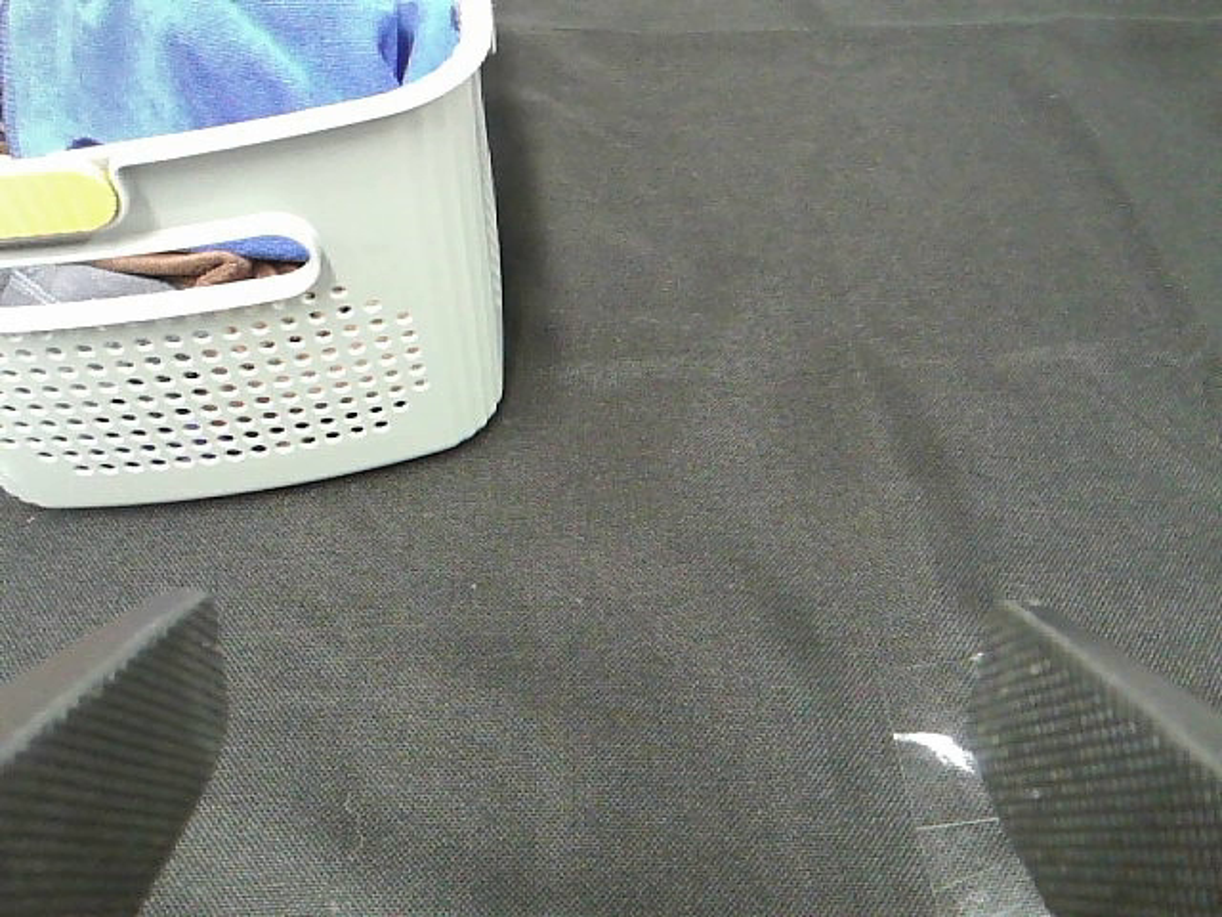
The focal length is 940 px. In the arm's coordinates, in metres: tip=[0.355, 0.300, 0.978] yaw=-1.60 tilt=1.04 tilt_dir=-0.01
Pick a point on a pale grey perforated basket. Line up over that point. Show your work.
Pale grey perforated basket: pixel (287, 384)
Going straight down, the gripper lands: below the image
Gap right in the image: about -0.130 m
Gap up in the image: about 0.195 m
Image right, in the arm's axes = (cos(yaw), sin(yaw)) = (cos(-1.60), sin(-1.60)) = (-0.029, -1.000)
Image up, in the arm's axes = (-sin(yaw), cos(yaw)) = (1.000, -0.029)
Move = gap right * image right + gap up * image up = -0.130 * (-0.029, -1.000) + 0.195 * (1.000, -0.029) = (0.199, 0.124) m
Target = tip + move = (0.355, 0.300) + (0.199, 0.124) = (0.554, 0.424) m
Distance to move = sqrt(0.199^2 + 0.124^2) = 0.234 m
Lined up before moving (within 0.02 m)? 0.234 >= 0.02, so no
